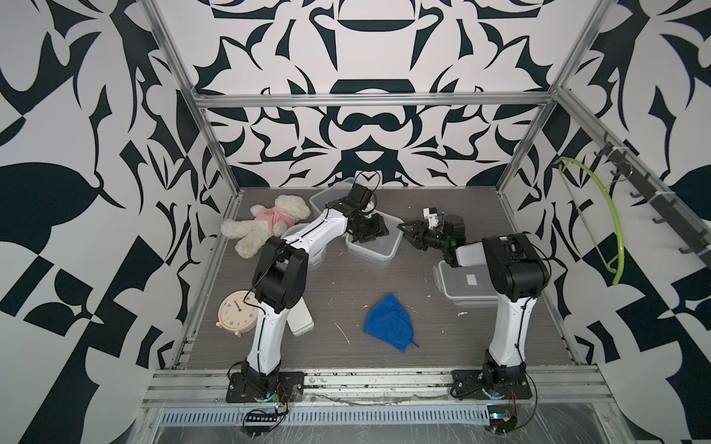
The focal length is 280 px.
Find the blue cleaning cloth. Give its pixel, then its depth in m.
(387, 321), 0.832 m
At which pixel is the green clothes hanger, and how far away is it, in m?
(562, 170), 0.886 m
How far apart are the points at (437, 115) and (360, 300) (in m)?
0.708
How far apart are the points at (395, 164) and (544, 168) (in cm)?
53.8
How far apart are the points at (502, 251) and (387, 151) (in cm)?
65.9
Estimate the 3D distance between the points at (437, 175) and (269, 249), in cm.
90.0
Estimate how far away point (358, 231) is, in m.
0.834
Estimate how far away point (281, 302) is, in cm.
54.6
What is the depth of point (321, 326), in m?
0.855
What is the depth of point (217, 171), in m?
1.141
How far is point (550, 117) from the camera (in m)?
0.977
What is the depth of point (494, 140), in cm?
109.7
